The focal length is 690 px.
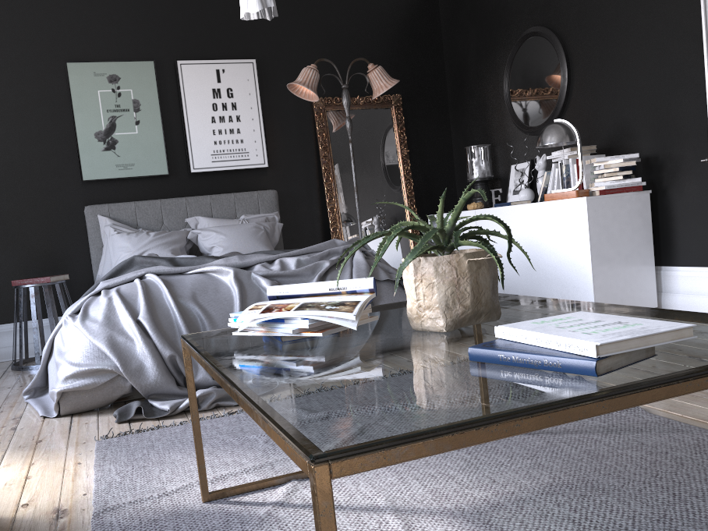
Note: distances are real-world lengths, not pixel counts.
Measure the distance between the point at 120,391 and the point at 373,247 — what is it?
3.87m

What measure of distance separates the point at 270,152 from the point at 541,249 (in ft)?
9.81

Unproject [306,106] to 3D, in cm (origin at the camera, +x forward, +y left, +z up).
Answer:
(707, 49, 161)

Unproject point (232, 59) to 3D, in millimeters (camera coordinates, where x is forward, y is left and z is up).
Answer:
(6760, 1175, 1992)

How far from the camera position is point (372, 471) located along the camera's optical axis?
237cm

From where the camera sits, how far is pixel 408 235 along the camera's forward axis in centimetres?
177

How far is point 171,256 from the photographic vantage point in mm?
5866

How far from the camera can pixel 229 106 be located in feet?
22.2

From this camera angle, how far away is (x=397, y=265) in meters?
7.26

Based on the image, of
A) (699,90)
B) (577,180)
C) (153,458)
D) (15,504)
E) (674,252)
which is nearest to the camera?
(15,504)

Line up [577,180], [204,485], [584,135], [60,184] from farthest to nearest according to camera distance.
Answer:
1. [60,184]
2. [584,135]
3. [577,180]
4. [204,485]

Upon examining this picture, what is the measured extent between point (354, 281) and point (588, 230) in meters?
3.25

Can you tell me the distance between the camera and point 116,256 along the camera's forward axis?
5885 millimetres

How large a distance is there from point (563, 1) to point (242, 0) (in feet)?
11.4

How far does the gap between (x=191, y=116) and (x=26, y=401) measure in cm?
335

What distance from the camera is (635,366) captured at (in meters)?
1.17

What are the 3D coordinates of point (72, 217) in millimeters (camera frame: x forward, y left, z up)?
(6314, 2563, 440)

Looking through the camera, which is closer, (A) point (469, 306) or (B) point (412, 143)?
(A) point (469, 306)

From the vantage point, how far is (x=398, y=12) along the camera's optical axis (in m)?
7.42

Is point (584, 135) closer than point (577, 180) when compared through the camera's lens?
No

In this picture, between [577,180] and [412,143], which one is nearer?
[577,180]

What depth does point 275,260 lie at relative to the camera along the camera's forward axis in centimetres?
458

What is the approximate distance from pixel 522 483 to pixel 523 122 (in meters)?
4.78
